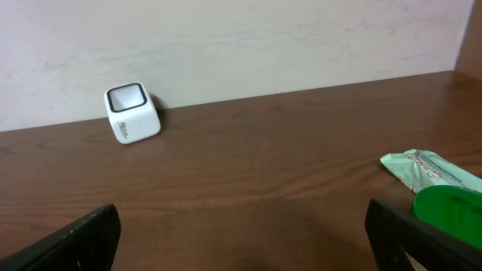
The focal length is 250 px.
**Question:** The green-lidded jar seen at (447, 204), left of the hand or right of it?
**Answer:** Right

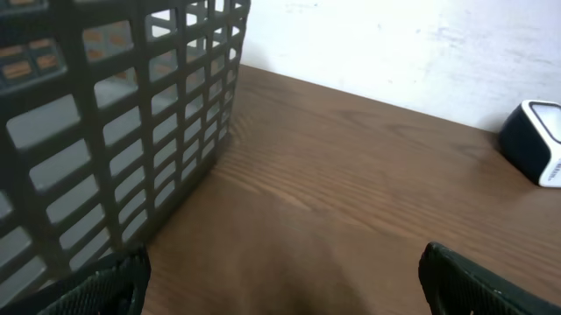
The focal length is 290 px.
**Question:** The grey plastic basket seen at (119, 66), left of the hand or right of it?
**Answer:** Left

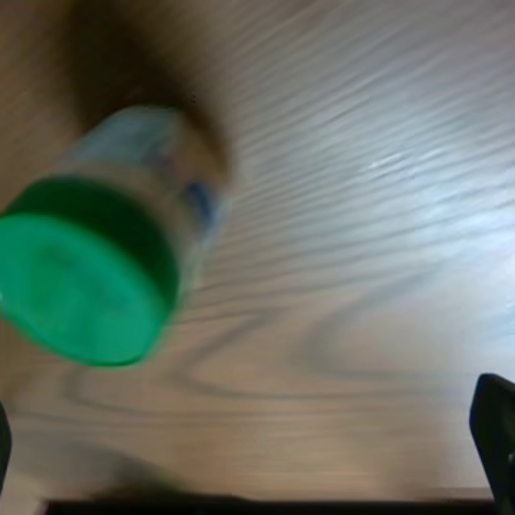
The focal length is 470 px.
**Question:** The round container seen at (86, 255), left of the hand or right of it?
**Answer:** Left

